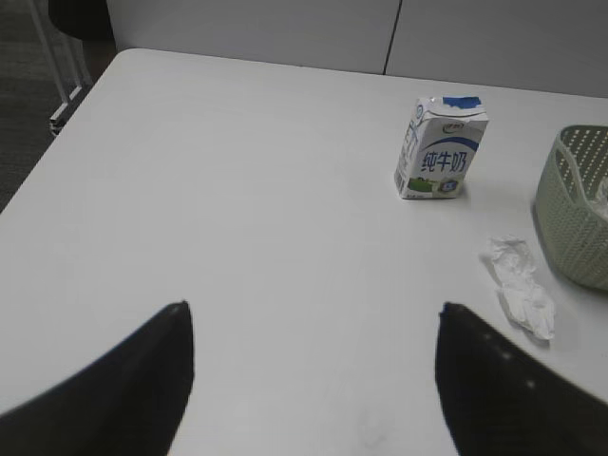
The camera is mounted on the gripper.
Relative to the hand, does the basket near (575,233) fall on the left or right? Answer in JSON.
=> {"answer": "right"}
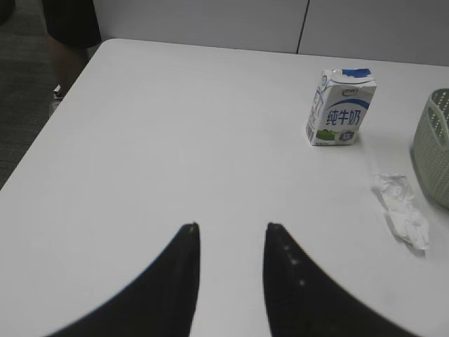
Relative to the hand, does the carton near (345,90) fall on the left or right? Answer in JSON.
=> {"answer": "right"}
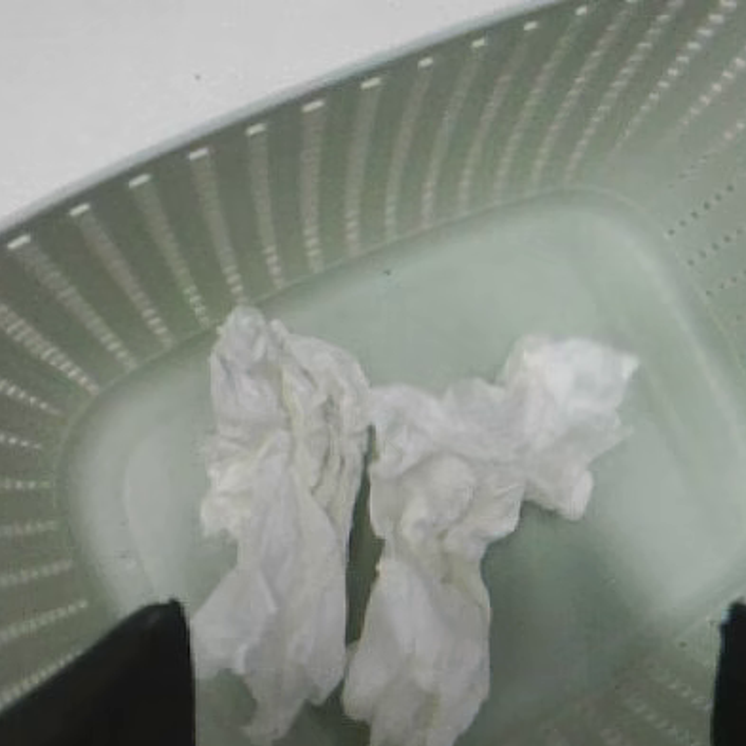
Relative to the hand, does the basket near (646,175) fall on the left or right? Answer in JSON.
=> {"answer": "right"}
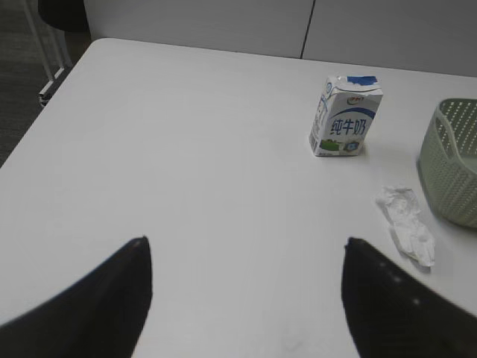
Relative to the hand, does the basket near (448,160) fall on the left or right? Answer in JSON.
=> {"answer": "right"}
